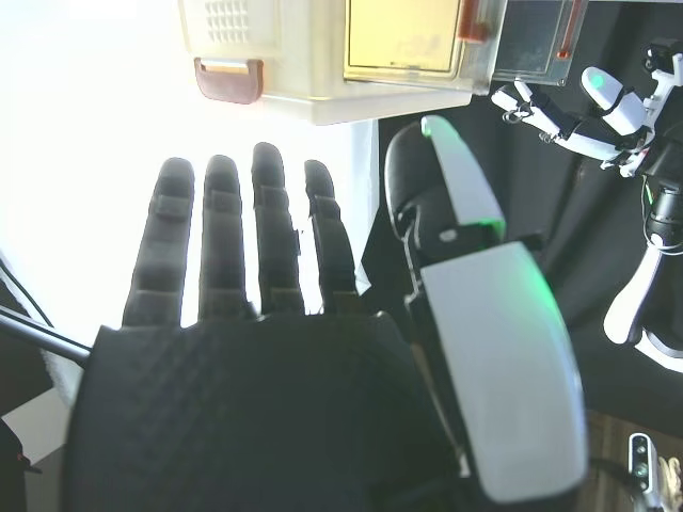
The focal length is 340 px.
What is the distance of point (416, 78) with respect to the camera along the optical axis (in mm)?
184

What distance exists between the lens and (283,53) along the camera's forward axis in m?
0.20

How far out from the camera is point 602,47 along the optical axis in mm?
592

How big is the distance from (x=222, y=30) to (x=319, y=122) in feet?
0.29

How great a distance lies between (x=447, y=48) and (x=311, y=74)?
0.08 meters

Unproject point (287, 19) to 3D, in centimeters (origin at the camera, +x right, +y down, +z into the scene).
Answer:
(-3.2, -14.9, 19.2)

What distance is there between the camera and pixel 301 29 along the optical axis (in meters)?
0.19

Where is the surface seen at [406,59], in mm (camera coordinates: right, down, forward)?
(35, -119, 184)

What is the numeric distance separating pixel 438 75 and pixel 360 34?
57 millimetres

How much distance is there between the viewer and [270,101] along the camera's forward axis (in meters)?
0.23

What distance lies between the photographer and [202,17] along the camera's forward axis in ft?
0.72

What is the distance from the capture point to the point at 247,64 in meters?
0.22

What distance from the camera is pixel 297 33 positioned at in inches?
7.60

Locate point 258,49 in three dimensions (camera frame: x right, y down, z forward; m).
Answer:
(-0.054, -0.143, 0.210)

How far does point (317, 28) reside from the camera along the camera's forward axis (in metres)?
0.19
